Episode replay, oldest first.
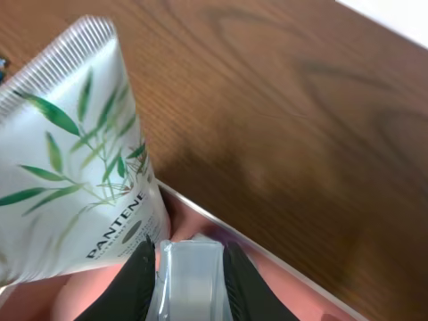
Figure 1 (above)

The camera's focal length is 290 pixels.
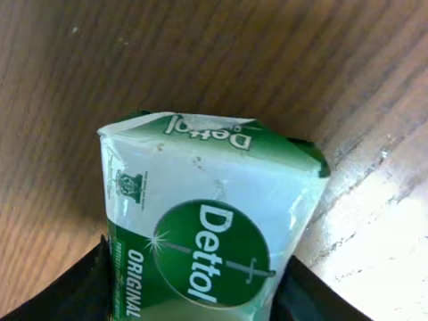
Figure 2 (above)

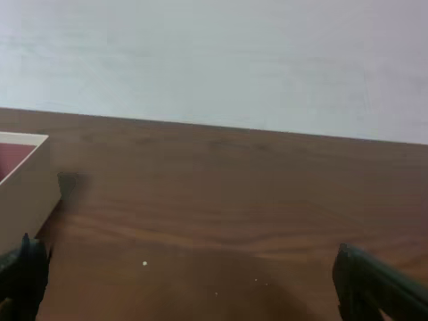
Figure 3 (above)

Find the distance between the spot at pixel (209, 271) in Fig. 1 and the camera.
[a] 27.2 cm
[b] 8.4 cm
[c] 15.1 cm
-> [b]
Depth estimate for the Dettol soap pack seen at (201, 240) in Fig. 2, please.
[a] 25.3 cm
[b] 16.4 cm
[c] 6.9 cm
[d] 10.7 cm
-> [c]
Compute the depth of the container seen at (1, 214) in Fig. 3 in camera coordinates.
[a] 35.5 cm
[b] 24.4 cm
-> [b]
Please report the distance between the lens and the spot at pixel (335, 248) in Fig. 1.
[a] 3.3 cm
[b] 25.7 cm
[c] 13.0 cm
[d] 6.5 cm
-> [b]
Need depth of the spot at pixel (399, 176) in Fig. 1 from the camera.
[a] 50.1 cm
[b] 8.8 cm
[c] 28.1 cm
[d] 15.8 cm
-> [c]
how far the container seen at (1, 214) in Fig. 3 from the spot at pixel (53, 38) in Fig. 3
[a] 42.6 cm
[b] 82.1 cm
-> [a]
